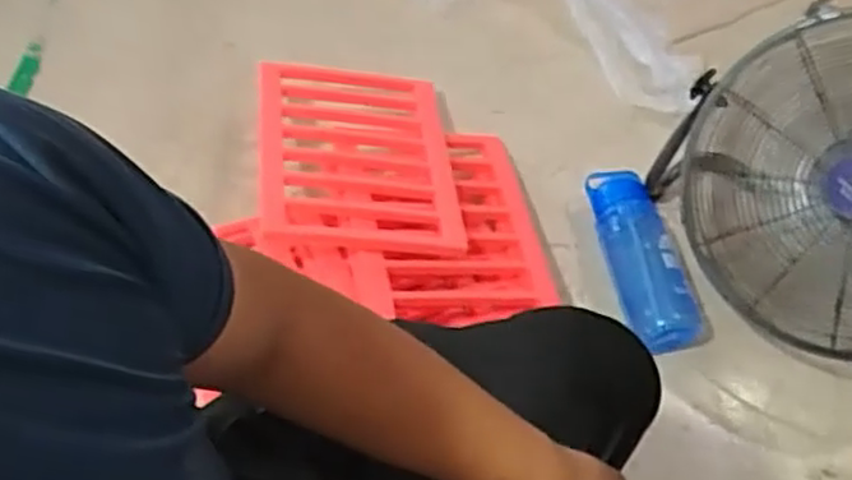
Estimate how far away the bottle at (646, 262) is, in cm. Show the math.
Endpoints: (614, 170), (676, 351)
True size: about 29.7 cm
Size in pixels = sqrt((676 - 614)^2 + (351 - 170)^2) = 191 px
Focal length: about 840 px
Depth = focal length * true size / size in pixels = 840 * 29.7 / 191 = 130.6 cm
